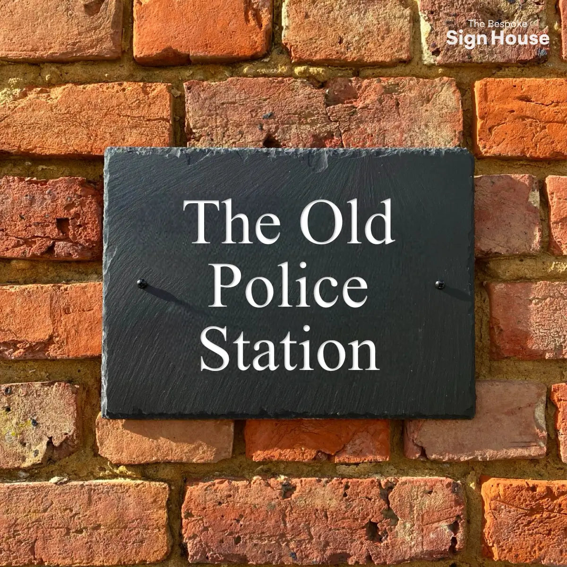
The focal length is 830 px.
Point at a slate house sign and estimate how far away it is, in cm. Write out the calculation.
Position in the image: (289, 284)
Opposite edges: (105, 281), (470, 284)
Span in the image = sqrt((470 - 105)^2 + (284 - 281)^2) = 365 px
Actual span: about 28.5 cm
Depth = focal length * actual span / span in the image = 830 * 28.5 / 365 = 64.8 cm
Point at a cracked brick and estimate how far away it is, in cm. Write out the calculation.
Position in the image: (323, 113)
Opposite edges: (187, 113), (459, 113)
Span in the image = 459 - 187 = 272 px
Actual span: about 22.0 cm
Depth = focal length * actual span / span in the image = 830 * 22.0 / 272 = 67.1 cm
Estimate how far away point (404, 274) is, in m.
0.646
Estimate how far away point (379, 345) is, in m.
0.644
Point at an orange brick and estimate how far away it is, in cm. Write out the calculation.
Position in the image: (324, 519)
Opposite edges: (184, 522), (465, 518)
Span in the image = sqrt((465 - 184)^2 + (522 - 518)^2) = 281 px
Actual span: about 22.1 cm
Depth = focal length * actual span / span in the image = 830 * 22.1 / 281 = 65.3 cm
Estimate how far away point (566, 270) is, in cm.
66.7
